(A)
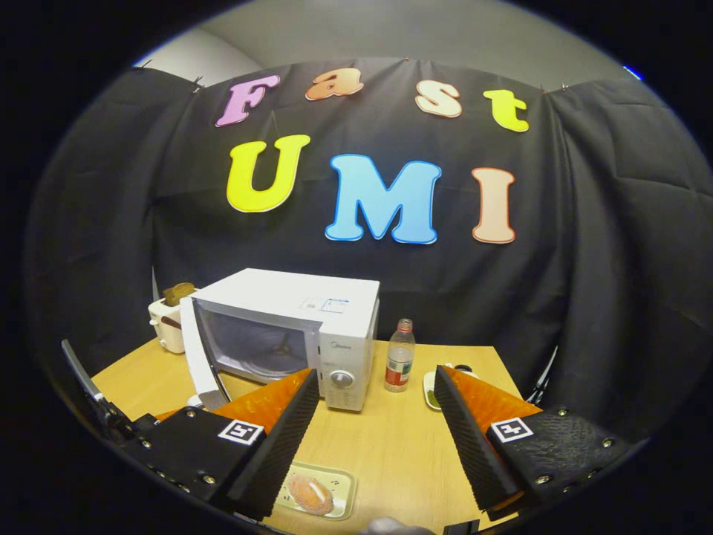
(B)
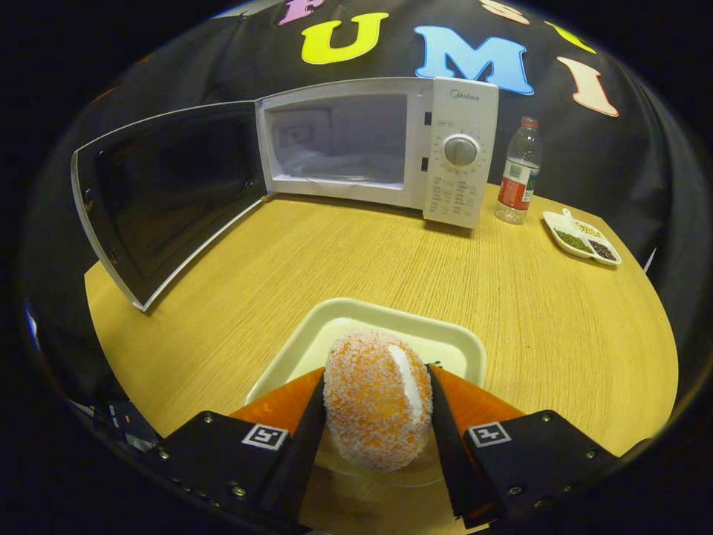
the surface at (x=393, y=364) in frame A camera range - 0.465m
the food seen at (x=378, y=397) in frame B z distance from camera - 0.092m
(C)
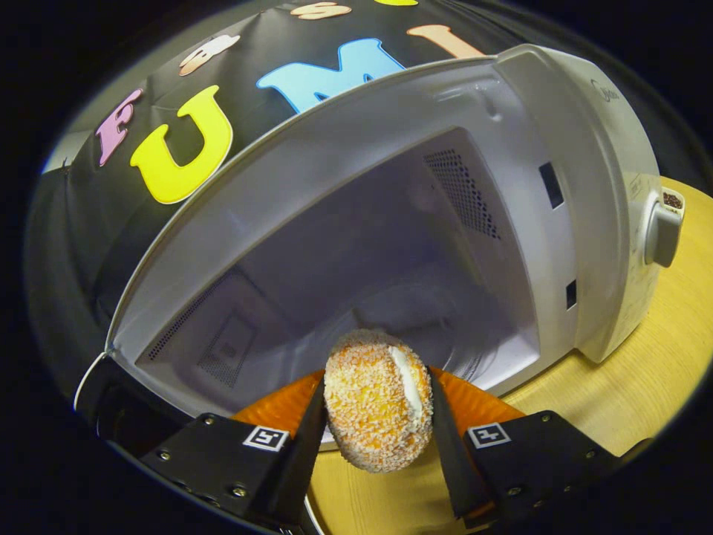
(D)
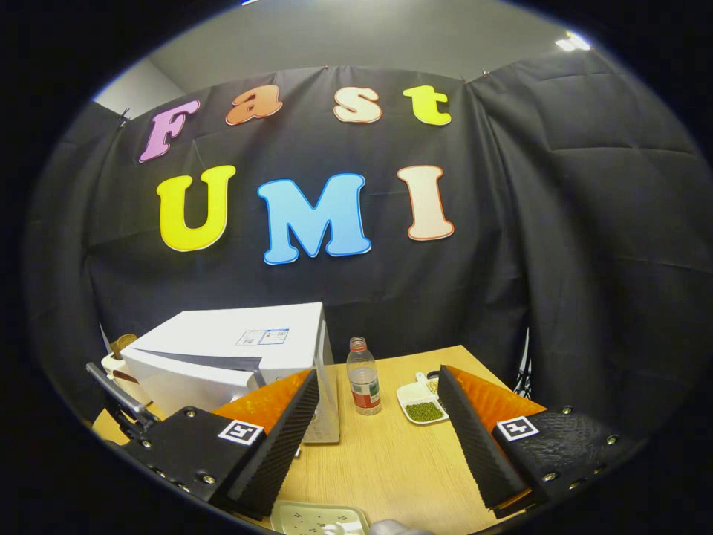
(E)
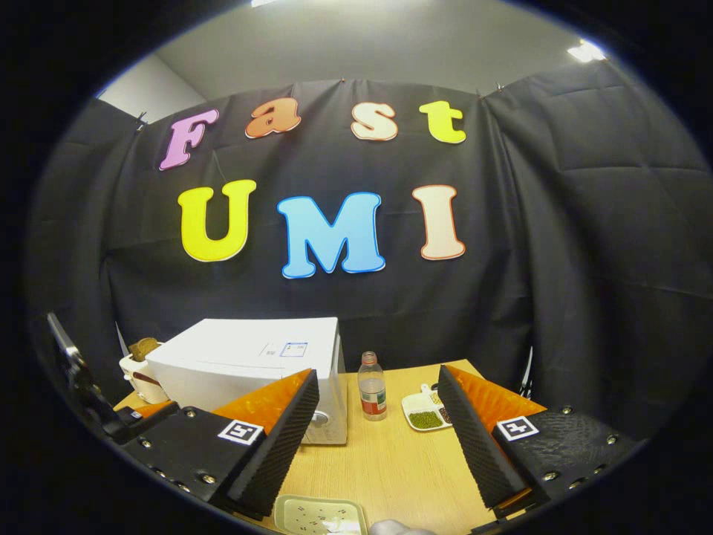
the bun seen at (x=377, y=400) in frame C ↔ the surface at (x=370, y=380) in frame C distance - 0.012m
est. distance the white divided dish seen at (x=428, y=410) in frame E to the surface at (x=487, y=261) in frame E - 0.585m
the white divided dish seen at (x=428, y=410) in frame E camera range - 0.439m
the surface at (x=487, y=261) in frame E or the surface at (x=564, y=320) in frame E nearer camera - The surface at (x=564, y=320) in frame E
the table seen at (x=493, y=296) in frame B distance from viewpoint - 0.217m
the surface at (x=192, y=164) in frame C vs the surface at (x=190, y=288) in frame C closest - The surface at (x=190, y=288) in frame C
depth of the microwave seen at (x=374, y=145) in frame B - 0.338m
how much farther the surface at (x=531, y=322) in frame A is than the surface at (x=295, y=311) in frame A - 0.223m
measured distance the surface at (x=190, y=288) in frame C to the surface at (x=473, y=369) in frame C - 0.189m
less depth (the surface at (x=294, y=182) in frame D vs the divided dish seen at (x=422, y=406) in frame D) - The divided dish seen at (x=422, y=406) in frame D
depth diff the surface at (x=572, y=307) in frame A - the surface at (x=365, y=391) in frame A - 0.079m
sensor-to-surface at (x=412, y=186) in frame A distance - 0.706m
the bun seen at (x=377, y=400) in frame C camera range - 0.091m
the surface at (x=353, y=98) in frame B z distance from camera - 0.270m
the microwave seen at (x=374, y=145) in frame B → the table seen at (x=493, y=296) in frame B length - 0.311m
